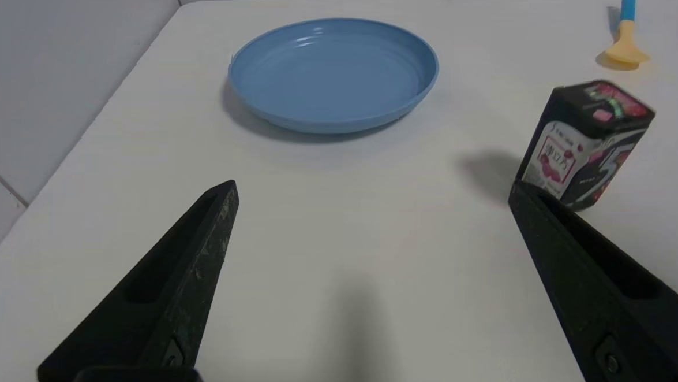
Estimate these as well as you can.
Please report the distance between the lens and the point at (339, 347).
The point at (339, 347) sits about 19.6 cm away.
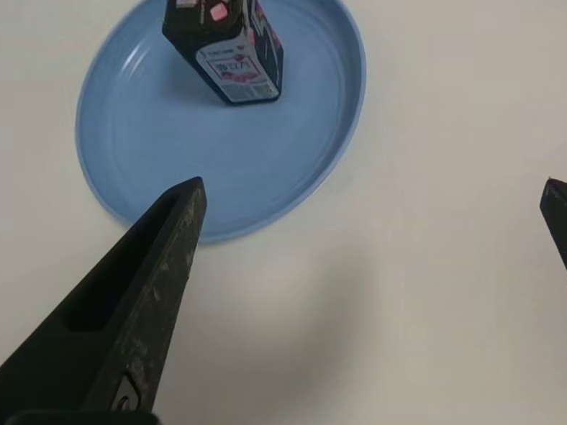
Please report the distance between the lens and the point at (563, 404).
The point at (563, 404) sits about 21.6 cm away.
